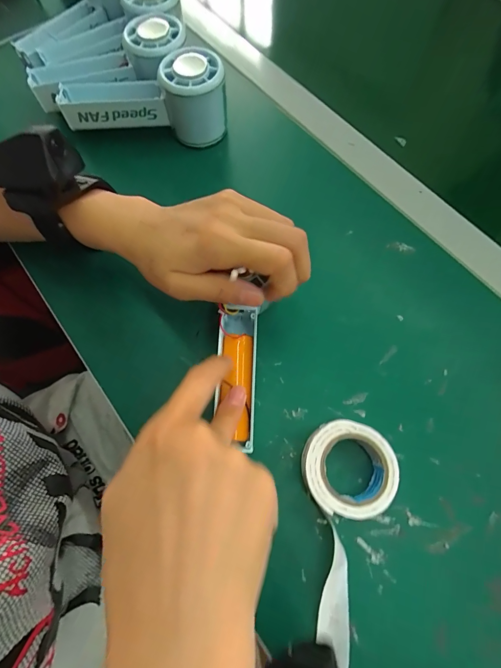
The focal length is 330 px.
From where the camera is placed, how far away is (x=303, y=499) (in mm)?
224

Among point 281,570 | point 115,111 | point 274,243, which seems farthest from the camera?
point 115,111

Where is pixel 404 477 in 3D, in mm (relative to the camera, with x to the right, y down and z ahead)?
(106, 99, 228)

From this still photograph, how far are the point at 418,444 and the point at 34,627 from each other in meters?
0.250

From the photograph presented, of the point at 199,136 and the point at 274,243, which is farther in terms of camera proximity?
the point at 199,136

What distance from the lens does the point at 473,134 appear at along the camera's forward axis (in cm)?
84.1

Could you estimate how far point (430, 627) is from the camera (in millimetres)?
198

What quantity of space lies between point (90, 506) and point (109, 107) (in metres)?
0.388

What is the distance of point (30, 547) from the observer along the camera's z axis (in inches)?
6.88

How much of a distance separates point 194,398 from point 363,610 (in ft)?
0.571

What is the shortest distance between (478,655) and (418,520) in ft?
0.239

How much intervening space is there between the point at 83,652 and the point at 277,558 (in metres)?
0.237

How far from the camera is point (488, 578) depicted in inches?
8.12

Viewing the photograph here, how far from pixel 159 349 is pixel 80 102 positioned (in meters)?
0.247

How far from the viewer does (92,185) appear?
24.4cm

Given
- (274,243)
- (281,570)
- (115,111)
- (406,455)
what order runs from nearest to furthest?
(274,243)
(281,570)
(406,455)
(115,111)

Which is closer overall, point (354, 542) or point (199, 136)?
point (354, 542)

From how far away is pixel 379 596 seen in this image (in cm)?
20.4

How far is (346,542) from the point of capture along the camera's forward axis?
21.5 centimetres

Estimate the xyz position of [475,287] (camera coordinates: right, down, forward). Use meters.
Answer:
(0.183, -0.038, 0.270)

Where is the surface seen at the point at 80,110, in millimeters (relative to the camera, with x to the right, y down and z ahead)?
(-159, -210, 309)

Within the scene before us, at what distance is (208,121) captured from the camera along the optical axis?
12.41 inches

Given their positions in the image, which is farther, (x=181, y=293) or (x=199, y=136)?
(x=199, y=136)
